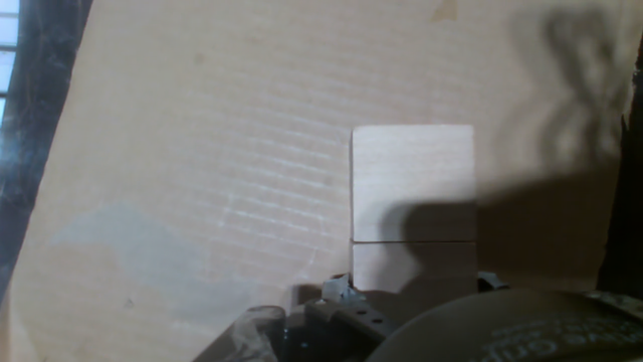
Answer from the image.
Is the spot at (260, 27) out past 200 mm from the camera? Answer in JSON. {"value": true}
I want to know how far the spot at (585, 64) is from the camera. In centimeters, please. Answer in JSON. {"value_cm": 24.1}
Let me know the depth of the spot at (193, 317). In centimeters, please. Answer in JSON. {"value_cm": 23.5}
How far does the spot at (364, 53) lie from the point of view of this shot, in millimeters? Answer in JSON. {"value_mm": 243}
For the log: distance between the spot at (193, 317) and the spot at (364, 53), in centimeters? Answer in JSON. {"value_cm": 16.4}
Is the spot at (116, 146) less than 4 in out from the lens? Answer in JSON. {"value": false}
